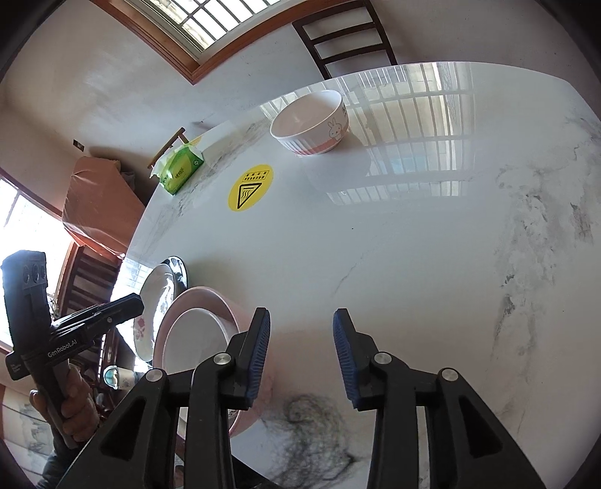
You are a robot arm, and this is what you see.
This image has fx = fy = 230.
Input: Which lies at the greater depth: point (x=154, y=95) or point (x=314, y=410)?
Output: point (x=154, y=95)
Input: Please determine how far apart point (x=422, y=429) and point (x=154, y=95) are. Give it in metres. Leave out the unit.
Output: 1.83
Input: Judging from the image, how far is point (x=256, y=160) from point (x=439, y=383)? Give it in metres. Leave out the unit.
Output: 0.42
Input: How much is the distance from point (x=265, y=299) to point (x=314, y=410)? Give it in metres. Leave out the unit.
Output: 0.13
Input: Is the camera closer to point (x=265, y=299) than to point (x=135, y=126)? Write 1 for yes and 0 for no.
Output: 1
